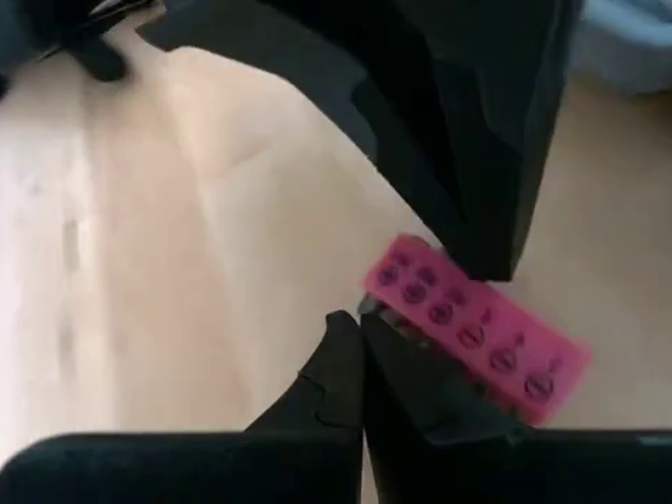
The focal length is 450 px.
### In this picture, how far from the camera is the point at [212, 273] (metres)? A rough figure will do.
0.15 m

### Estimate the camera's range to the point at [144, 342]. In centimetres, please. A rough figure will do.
15 cm

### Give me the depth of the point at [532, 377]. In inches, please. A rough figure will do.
3 in

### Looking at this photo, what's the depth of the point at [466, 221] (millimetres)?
84 mm

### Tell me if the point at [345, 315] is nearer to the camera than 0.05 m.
no

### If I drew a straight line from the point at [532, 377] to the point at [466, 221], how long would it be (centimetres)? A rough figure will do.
3 cm

